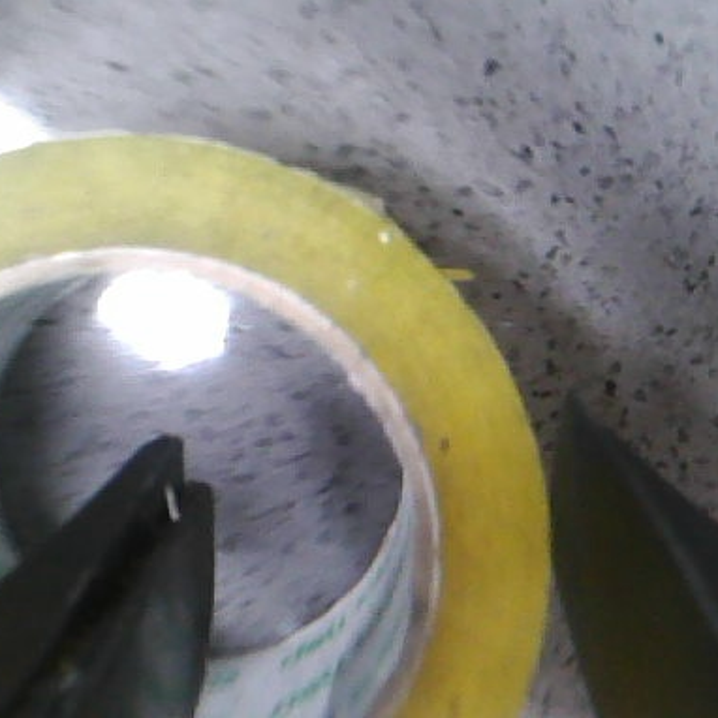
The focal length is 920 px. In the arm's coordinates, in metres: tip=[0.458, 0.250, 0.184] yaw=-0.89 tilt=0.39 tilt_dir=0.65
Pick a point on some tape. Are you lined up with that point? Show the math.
Tape: pixel (143, 192)
Spot straight below the gripper: (374, 430)
Offset right in the picture ~ -0.030 m
Offset up in the picture ~ 0.040 m
Picture right, in the arm's axes = (cos(yaw), sin(yaw)) = (cos(-0.89), sin(-0.89)) = (0.629, -0.777)
Picture up, in the arm's axes = (-sin(yaw), cos(yaw)) = (0.777, 0.629)
Move = offset right * picture right + offset up * picture up = -0.030 * (0.629, -0.777) + 0.040 * (0.777, 0.629) = (0.012, 0.048) m
New position = tip + move = (0.458, 0.250) + (0.012, 0.048) = (0.470, 0.298) m
Distance to move = sqrt(0.012**2 + 0.048**2) = 0.049 m
Lined up (within 0.02 m)? 0.049 >= 0.02, so no
